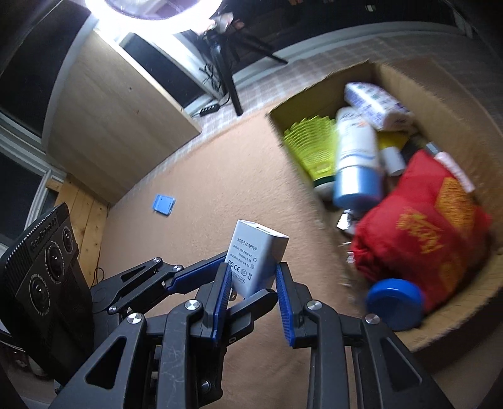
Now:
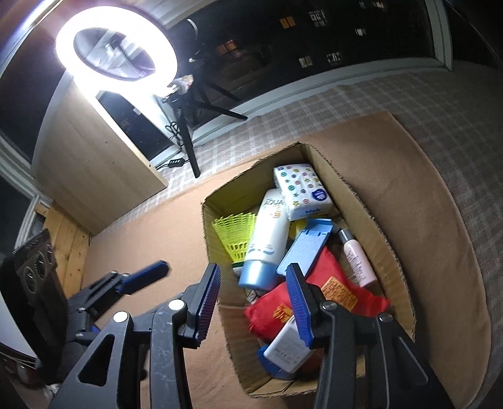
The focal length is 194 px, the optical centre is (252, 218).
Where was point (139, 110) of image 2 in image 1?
[167, 58]
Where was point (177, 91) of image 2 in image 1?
[216, 28]
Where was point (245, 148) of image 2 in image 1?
[294, 84]
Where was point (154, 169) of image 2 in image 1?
[186, 114]
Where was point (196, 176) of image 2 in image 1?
[239, 114]
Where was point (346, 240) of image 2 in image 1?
[437, 152]
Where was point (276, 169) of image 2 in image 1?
[349, 84]
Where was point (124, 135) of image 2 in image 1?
[152, 79]
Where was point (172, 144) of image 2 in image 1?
[203, 93]
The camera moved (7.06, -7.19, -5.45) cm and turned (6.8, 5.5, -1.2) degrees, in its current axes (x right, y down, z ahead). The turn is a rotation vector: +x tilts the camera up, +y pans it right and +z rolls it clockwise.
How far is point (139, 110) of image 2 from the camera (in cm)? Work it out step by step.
Same point in image 1: (167, 58)
Lens distortion: too large to triangulate
Estimated depth ≈ 37.4 cm
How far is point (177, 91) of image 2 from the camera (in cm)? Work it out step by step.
Same point in image 1: (216, 28)
Lens distortion: too large to triangulate
Estimated depth ≈ 31.4 cm
